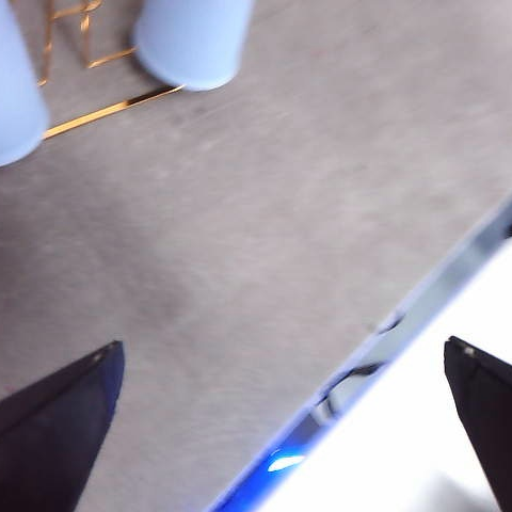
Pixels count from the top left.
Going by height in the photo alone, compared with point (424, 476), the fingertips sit higher.
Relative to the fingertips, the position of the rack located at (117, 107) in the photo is higher.
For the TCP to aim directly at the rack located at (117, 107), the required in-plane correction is 5.3 inches to the left and 1.9 inches up.
